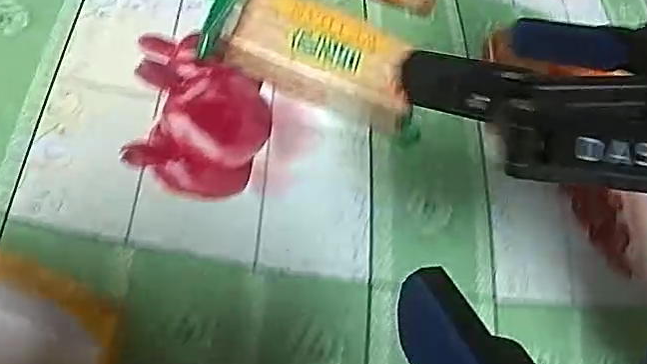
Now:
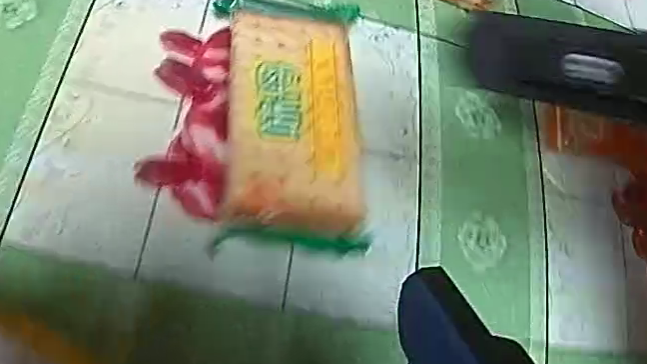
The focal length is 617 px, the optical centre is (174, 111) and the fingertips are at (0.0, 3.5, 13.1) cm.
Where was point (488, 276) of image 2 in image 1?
[435, 238]
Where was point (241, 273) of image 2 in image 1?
[217, 237]
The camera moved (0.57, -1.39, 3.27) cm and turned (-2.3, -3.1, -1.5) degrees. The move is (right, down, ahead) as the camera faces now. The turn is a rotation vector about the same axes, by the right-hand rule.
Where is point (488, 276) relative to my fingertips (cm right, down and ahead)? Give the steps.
In image 1: (435, 238)
Lens distortion: too large to triangulate
Depth by eye: about 19.8 cm
Right of the camera: about 11.5 cm
Down from the camera: about 6.0 cm
Offset = (right, down, depth) - fingertips = (11.5, 6.0, 19.8) - (0.0, 3.5, 13.1) = (11.5, 2.5, 6.7) cm
Is that point where the fingertips would close? no
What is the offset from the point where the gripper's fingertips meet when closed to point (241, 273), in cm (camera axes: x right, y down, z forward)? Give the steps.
In image 1: (217, 237)
Lens distortion: small
With the camera's turn undone = (217, 237) rotated by (2.3, 3.1, 1.5) degrees = (247, 213)
Parallax in y = 213 - 273 = -60 px
Pixels from centre = 213 - 111 = 102 px
Depth = (focal length * move down - pixels from centre * move ahead) / parallax = (617 * (-1.39) - 102 * 3.27) / (-60) = (-857.63 - 333.54) / (-60) = -1191.17 / (-60) = 19.9 cm
Right of the camera = (x - centre x) * depth / focal length = (241 - 174) * 19.9 / 617 = 2.2 cm
Down from the camera = (y - centre y) * depth / focal length = (273 - 111) * 19.9 / 617 = 5.2 cm
Offset = (right, down, depth) - fingertips = (2.2, 5.2, 19.9) - (0.0, 3.5, 13.1) = (2.2, 1.7, 6.8) cm
Is that point where the fingertips would close? no
